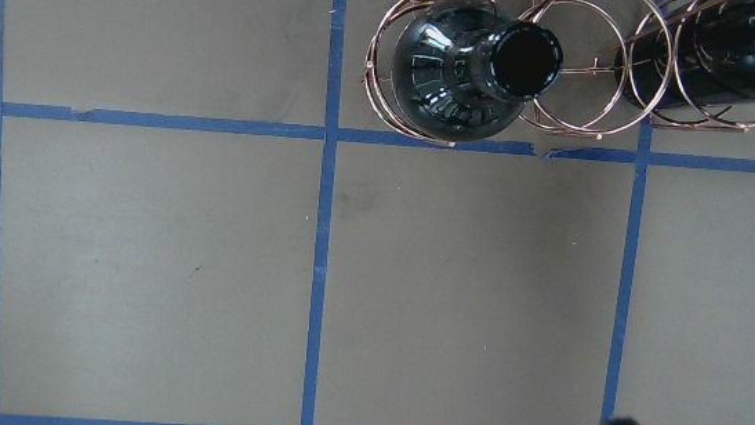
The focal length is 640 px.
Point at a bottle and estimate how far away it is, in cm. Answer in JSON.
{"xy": [464, 93], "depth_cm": 28.8}
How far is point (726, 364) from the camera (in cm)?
50.6
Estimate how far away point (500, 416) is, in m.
0.505
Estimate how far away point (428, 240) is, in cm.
48.6
